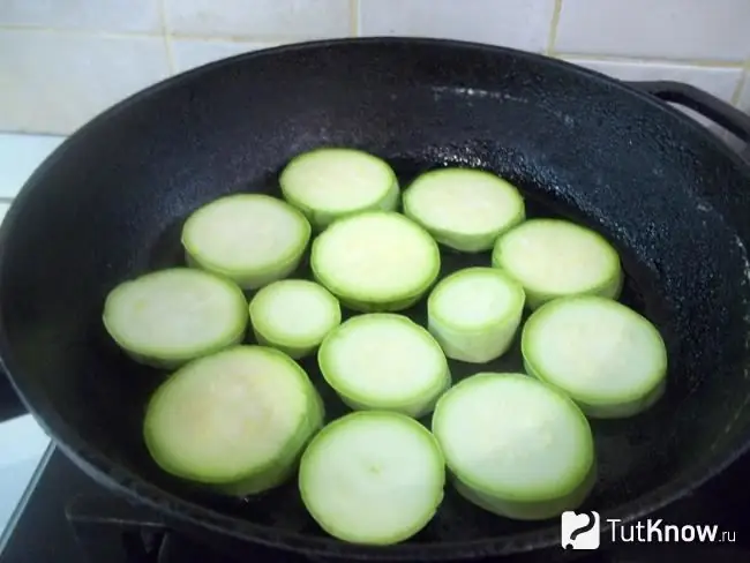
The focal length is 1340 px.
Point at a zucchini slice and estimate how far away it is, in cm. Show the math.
Pixel: (233, 420)
Edges: (145, 441), (319, 399)
Apparent span = √((319 − 145)² + (441 − 399)²) = 179 px
Real span ≈ 6.7 cm
Distance = focal length × real span / apparent span = 1340 × 6.7 / 179 = 50.2 cm
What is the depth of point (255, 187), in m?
0.619
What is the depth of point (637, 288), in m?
0.575
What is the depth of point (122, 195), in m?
0.581
